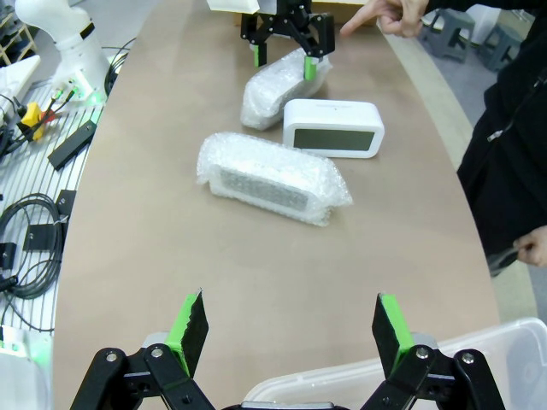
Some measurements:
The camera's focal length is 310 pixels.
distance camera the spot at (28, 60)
Approximately 75.7 cm.

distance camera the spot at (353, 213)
Approximately 39.9 cm.

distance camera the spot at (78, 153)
Approximately 63.7 cm.

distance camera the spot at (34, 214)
Approximately 54.9 cm.

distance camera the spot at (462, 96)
Approximately 183.7 cm.

